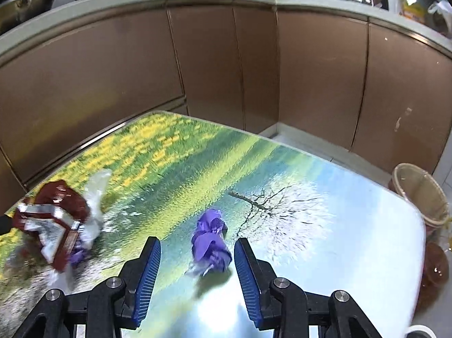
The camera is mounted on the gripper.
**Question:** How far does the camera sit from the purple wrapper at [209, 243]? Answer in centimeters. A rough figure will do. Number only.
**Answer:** 16

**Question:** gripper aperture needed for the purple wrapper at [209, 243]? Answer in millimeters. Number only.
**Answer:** 28

